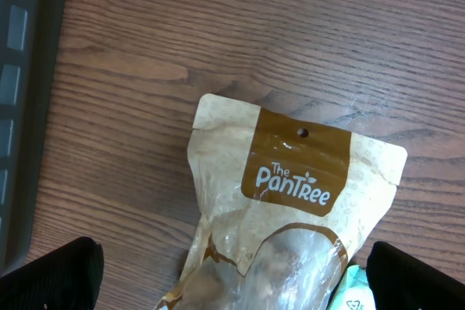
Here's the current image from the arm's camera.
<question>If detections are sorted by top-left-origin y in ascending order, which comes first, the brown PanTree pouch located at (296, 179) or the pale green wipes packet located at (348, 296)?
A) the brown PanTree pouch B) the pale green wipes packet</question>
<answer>A) the brown PanTree pouch</answer>
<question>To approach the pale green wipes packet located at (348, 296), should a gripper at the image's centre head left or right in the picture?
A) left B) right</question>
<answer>B) right</answer>
